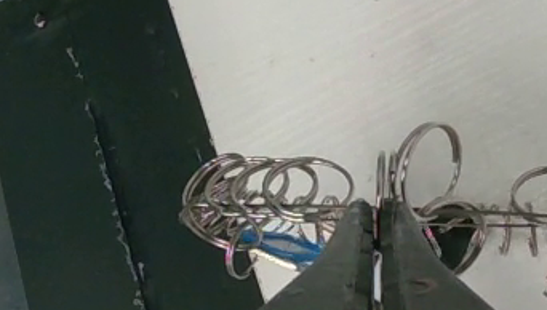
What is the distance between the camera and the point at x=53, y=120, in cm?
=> 40.5 centimetres.
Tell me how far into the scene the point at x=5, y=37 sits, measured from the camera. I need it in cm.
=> 43.0 centimetres.
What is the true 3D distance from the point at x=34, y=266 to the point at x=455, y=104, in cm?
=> 23.9 centimetres.
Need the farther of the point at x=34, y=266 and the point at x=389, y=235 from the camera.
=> The point at x=34, y=266.
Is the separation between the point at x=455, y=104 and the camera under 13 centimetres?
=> No.
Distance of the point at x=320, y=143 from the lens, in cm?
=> 33.7 centimetres.
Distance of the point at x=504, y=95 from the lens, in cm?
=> 30.3 centimetres.
